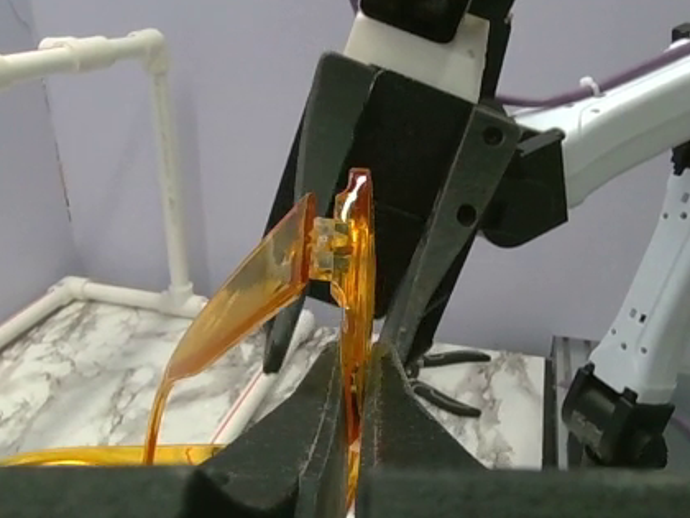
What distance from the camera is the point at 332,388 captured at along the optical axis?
0.113 m

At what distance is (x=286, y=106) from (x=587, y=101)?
0.525 m

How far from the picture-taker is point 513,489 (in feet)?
0.105

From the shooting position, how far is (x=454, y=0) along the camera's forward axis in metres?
0.245

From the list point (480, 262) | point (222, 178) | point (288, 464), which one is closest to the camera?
point (288, 464)

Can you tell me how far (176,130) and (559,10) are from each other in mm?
529

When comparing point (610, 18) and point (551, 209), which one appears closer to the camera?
point (551, 209)

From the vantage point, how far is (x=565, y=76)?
29.36 inches

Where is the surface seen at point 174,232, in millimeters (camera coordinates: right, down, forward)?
(-233, -36, 906)

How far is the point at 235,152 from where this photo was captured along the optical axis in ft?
2.991

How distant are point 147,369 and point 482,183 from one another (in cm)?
69.4

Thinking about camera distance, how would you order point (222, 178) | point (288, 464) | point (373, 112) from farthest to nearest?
point (222, 178), point (373, 112), point (288, 464)

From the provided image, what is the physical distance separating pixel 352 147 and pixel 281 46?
63.7 centimetres

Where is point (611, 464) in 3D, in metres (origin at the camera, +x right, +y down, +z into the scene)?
(0.232, 0.179, 0.539)

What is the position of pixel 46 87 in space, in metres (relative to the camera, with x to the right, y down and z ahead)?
(-0.426, -0.245, 0.955)

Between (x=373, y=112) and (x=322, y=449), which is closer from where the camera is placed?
(x=322, y=449)

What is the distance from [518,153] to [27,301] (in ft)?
2.739

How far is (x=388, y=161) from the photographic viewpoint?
26.1cm

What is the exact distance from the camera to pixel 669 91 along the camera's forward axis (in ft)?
1.329

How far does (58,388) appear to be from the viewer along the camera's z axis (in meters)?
0.803

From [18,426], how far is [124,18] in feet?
1.733

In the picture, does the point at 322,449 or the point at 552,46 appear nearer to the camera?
the point at 322,449

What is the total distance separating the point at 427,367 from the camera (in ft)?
2.756
